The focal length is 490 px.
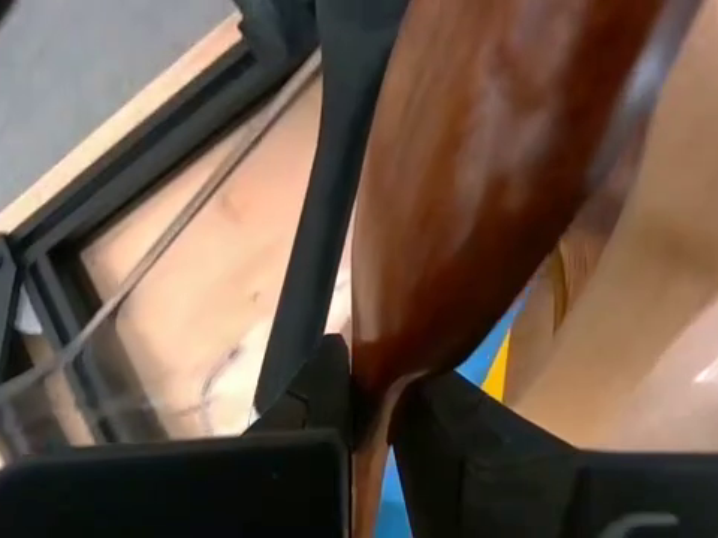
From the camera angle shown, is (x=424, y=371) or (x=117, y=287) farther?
(x=117, y=287)

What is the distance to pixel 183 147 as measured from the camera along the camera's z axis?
0.205m

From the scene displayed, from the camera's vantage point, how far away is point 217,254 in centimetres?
20.9

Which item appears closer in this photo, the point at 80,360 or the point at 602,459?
the point at 602,459

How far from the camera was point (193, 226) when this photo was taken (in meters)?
0.213

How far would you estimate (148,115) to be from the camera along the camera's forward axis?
20.6 centimetres

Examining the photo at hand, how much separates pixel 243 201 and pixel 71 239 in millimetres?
87

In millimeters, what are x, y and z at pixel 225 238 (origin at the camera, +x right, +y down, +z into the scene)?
(-58, -13, 209)

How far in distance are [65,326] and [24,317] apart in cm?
2.4

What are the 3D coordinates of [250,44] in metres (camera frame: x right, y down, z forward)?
(-0.042, -0.088, 0.187)

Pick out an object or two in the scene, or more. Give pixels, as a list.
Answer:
- wooden spoon (498, 180)

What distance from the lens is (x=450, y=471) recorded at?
2.45 inches

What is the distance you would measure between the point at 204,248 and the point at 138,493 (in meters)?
0.186

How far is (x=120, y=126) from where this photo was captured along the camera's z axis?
0.226 meters

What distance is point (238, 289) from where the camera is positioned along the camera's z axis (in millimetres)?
206

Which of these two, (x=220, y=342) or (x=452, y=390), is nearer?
(x=452, y=390)

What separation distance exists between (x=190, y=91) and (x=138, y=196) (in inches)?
2.17

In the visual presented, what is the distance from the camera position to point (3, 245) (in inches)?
8.49
